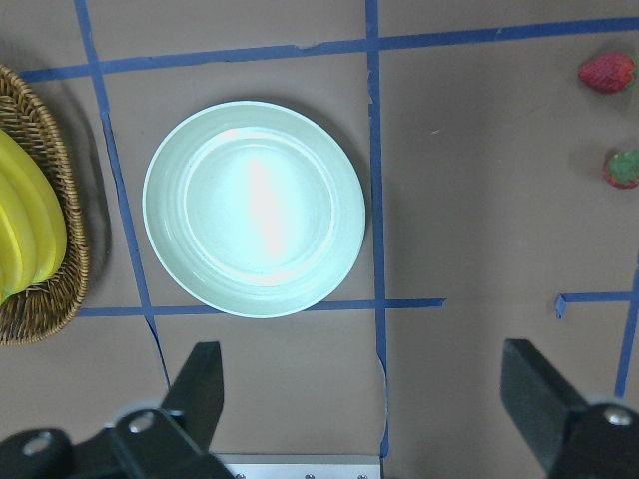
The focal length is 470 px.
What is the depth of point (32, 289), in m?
0.470
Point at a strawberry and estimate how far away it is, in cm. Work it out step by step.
Location: (609, 74)
Edges: (600, 56), (617, 91)
Size in pixels = sqrt((617 - 600)**2 + (91 - 56)**2) = 39 px
Physical size ~ 3.0 cm
Distance from the camera = focal length * physical size / size in pixels = 470 * 3.0 / 39 = 36.2 cm
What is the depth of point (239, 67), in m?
0.391
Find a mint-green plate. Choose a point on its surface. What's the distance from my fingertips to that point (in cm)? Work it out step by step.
Where the fingertips would meet: at (360, 351), depth ~ 15.9 cm
Mint-green plate: at (254, 209), depth ~ 42.4 cm
Ahead = object depth - fingertip depth = 42.4 - 15.9 = 26.5 cm
Right of the fingertips ~ -7.8 cm
Down from the fingertips ~ -6.5 cm
Straight-line distance = sqrt(ahead**2 + right**2 + down**2) = sqrt(26.5**2 + (-7.8)**2 + (-6.5)**2) = 28.4 cm
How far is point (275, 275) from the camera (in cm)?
44.3
